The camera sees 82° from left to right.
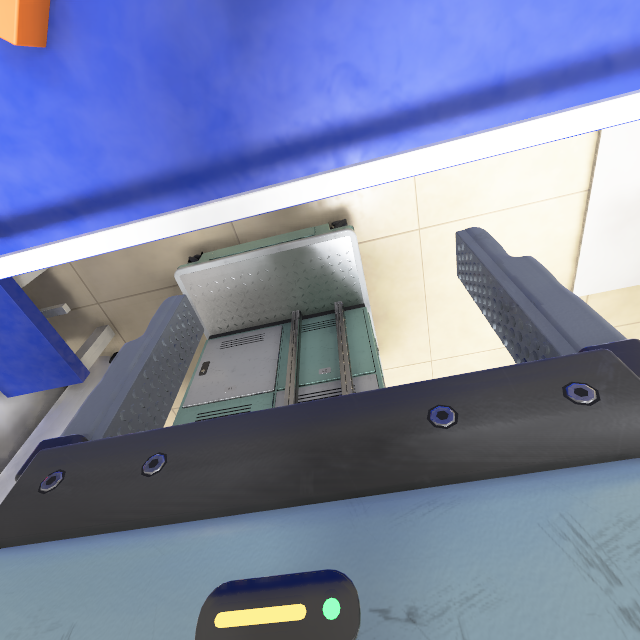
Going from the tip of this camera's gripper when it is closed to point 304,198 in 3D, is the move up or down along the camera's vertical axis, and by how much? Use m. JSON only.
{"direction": "up", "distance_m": 0.093}

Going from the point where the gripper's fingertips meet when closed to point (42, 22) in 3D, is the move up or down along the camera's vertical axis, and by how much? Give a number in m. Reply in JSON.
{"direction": "up", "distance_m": 0.226}

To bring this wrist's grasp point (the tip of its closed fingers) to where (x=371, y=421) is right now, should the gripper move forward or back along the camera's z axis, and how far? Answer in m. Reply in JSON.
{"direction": "back", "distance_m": 0.091}

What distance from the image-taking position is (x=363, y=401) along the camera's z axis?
65mm

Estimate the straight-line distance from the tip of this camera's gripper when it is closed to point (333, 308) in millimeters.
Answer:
1054

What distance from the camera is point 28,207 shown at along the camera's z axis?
39.0 cm

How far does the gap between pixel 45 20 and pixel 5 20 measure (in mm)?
36

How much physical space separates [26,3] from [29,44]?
0.028 meters

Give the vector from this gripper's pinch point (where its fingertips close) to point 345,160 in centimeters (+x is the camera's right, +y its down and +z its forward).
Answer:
(2.6, -14.6, 21.5)

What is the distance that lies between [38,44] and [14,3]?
0.037m

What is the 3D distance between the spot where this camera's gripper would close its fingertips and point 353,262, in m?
0.978

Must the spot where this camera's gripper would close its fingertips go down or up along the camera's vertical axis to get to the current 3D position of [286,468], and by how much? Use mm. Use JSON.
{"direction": "down", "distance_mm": 38}

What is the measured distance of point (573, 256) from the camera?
4.215ft

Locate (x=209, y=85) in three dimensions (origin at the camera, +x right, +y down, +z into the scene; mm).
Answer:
(-100, -212, 329)

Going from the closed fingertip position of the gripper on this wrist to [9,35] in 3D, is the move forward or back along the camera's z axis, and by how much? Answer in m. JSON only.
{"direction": "forward", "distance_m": 0.124}

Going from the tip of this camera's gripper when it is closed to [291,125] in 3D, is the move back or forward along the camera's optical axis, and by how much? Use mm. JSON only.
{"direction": "forward", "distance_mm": 196}

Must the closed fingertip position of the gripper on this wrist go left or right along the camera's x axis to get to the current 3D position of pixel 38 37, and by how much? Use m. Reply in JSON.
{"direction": "left", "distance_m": 0.230}

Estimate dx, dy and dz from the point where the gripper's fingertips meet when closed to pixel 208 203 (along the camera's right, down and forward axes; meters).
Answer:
(-0.099, -0.089, 0.174)

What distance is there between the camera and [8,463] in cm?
122.7

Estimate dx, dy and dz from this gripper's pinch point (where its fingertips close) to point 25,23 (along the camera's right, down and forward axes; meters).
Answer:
(-0.226, -0.213, 0.128)
